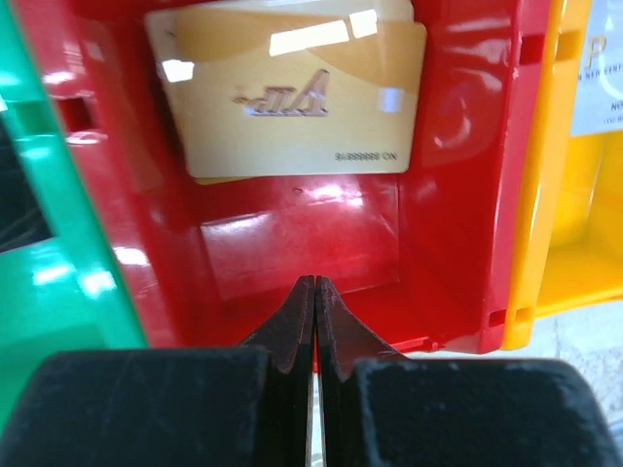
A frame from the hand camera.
Is the surface at x=475, y=195 at less than 6 centimetres from the camera? (Y/N) N
Checking: how far is the surface at x=126, y=217 from my camera right now? 9.3 centimetres
Which is further off, the surface at x=543, y=82 or the surface at x=339, y=191? The surface at x=339, y=191
How far does the surface at x=1, y=358 lie from the point of view of this shot? 18.7 centimetres
